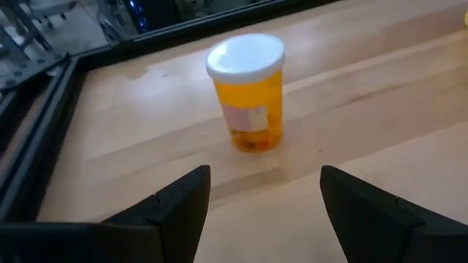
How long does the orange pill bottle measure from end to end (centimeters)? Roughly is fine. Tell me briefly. The actual length of the orange pill bottle is close to 8 centimeters.
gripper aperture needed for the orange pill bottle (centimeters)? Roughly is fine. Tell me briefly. To fit around the orange pill bottle, the fingers should spread 4 centimeters.
